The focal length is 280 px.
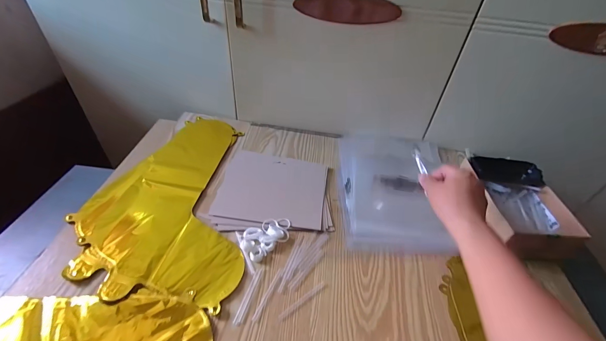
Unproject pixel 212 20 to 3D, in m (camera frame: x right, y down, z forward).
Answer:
(-0.183, -0.306, 0.571)

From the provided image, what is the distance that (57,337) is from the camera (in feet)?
1.098

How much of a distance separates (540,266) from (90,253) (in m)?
0.718

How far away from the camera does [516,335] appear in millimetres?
251

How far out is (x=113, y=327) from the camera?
34.5cm

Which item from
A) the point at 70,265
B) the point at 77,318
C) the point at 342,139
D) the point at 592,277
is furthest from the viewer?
the point at 342,139

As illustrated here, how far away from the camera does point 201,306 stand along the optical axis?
1.221 ft

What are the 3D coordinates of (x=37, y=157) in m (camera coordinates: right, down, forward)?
(-0.852, -0.042, 0.904)

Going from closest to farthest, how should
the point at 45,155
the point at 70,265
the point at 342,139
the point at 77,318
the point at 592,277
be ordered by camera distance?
the point at 77,318, the point at 70,265, the point at 592,277, the point at 342,139, the point at 45,155

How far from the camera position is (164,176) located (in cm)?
55.3

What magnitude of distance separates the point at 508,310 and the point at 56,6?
1005mm

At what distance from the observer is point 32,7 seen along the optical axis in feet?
2.171

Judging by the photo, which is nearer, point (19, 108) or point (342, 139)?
point (342, 139)

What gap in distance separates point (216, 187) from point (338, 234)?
0.245m

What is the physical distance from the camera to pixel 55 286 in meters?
0.386

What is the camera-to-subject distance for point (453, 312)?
393mm

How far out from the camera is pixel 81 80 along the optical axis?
2.535ft

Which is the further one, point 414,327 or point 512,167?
point 512,167

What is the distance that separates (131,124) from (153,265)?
0.665 metres

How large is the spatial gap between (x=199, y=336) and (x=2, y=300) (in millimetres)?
268

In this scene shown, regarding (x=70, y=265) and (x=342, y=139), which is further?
(x=342, y=139)

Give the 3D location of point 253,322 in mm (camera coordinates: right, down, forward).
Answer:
(-64, 198, 367)

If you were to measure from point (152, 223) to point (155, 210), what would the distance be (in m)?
0.028
